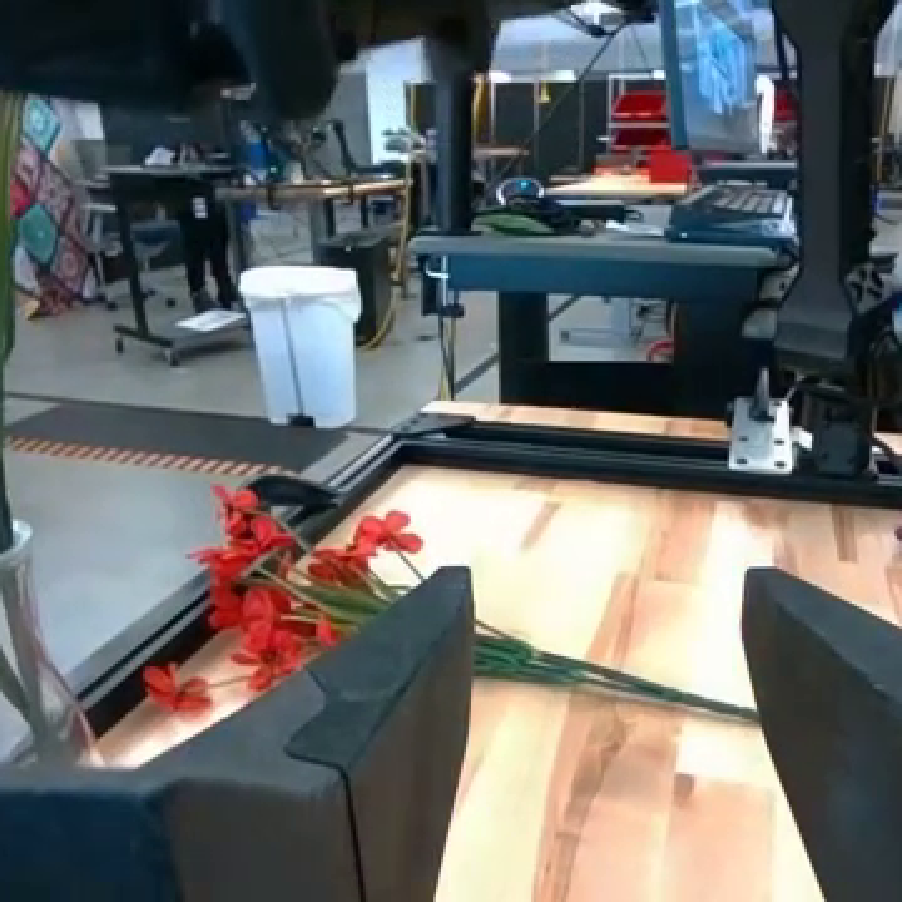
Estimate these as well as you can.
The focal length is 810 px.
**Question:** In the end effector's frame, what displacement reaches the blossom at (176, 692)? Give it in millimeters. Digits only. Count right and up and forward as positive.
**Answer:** [-194, -195, +245]

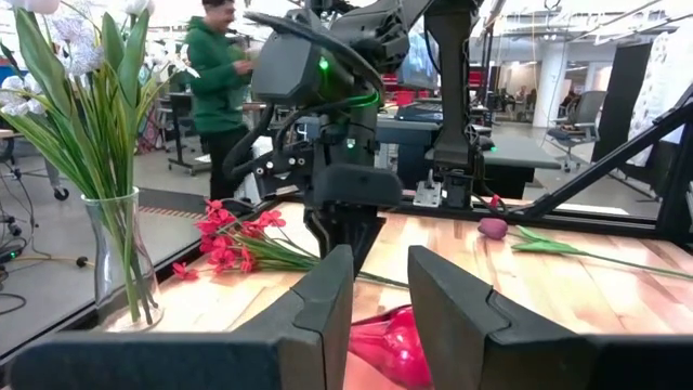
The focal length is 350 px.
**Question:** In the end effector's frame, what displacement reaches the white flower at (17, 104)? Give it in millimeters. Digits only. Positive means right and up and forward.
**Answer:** [-245, +34, +155]

